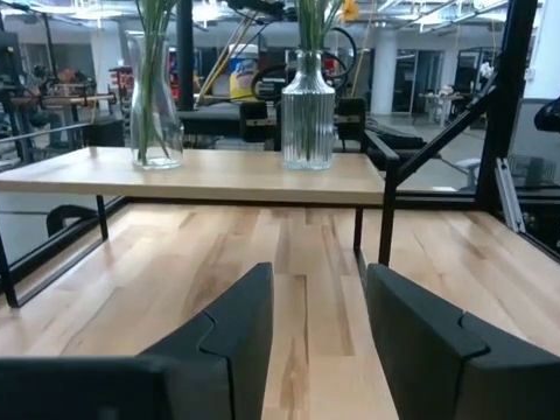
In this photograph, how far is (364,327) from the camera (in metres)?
0.340

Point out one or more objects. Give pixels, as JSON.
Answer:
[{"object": "shelf", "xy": [202, 175]}]

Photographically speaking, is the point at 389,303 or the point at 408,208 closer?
the point at 389,303

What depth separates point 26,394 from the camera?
0.035 metres

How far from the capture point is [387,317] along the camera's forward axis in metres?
0.087

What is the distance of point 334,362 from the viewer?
30.2 centimetres

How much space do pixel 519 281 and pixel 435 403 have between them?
16.37 inches

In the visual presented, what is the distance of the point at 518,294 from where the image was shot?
38.6 centimetres

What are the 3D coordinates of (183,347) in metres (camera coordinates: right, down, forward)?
(-0.015, 0.022, 0.060)

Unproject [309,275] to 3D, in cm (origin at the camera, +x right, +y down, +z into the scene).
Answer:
(3.3, 7.3, 41.6)

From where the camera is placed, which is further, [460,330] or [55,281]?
[55,281]

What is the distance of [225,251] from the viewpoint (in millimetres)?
462

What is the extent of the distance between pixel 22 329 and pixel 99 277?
90 millimetres

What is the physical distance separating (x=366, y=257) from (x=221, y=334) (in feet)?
1.321

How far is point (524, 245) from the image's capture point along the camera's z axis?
0.478 m

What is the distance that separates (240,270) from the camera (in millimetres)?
423

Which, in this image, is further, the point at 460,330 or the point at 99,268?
the point at 99,268

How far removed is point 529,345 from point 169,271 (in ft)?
1.305
